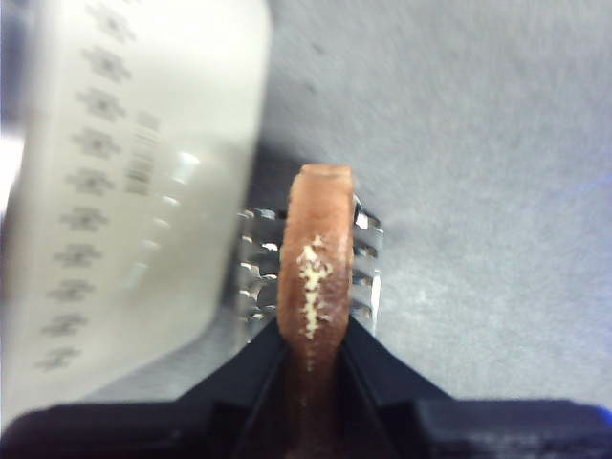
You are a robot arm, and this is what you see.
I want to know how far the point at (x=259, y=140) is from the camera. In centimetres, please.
30.2 cm
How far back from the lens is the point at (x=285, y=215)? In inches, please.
11.7 in
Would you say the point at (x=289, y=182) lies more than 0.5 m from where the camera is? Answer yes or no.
no
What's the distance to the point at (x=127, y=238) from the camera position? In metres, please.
0.183 m
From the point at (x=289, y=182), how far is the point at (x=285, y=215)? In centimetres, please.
2.3 cm
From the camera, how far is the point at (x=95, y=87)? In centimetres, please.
14.9 cm
